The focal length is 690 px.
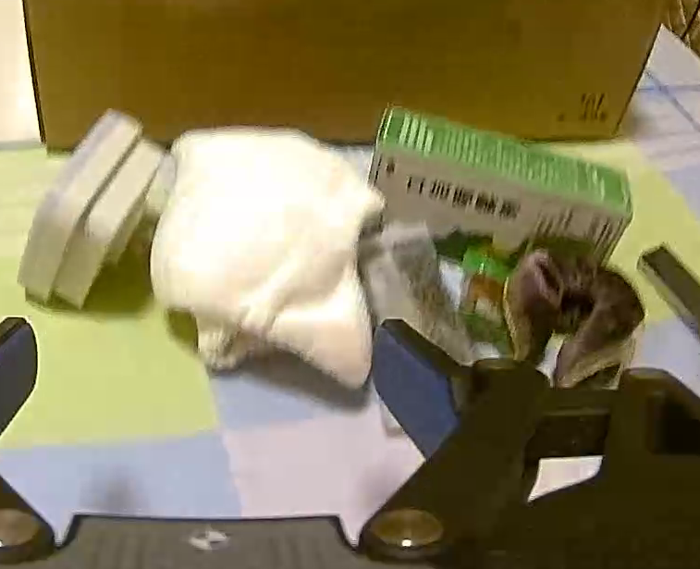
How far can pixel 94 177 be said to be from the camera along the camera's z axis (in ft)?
0.755

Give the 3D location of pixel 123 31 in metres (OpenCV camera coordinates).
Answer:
(-0.098, -0.110, 0.276)

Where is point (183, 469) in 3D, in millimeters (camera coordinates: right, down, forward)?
(-55, 65, 229)

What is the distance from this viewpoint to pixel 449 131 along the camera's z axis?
0.292 meters

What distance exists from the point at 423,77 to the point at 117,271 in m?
0.177

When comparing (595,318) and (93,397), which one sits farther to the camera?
(595,318)

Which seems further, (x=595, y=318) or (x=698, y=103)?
(x=698, y=103)

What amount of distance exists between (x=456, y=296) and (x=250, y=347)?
3.88 inches

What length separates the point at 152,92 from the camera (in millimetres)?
305

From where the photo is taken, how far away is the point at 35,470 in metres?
0.215

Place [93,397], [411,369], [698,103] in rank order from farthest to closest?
[698,103] → [93,397] → [411,369]

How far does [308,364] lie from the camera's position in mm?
268

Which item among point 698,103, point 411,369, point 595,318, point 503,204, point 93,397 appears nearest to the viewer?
point 411,369

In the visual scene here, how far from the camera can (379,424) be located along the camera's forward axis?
10.08 inches

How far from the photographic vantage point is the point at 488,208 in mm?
290

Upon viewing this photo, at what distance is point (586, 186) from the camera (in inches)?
11.16

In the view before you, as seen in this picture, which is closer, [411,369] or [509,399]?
[509,399]

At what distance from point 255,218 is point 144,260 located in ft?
0.222

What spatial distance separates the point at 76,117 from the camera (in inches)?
12.07

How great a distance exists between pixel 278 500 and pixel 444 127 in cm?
16.8

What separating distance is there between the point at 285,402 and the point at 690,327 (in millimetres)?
204

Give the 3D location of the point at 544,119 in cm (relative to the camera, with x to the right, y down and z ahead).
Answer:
(11.4, -9.0, 38.0)

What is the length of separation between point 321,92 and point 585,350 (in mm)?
175
